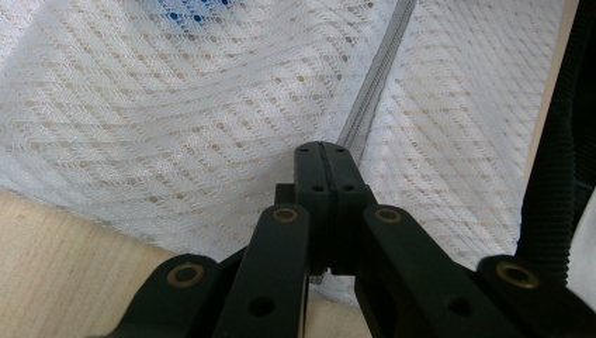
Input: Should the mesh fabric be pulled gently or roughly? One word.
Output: Gently
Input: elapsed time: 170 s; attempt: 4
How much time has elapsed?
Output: 170 seconds have elapsed.
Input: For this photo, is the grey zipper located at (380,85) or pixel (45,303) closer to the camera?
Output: pixel (45,303)
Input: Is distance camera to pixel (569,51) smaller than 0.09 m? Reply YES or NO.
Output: NO.
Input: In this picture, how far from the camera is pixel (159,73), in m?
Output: 0.099
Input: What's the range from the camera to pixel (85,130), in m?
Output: 0.093
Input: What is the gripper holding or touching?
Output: Its closed jaws are at the grey zipper on the white mesh, but it's not clear whether they are gripping it.
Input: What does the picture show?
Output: A black gripper is over a white mesh fabric item with a grey zipper, lying on a light wood-look surface.
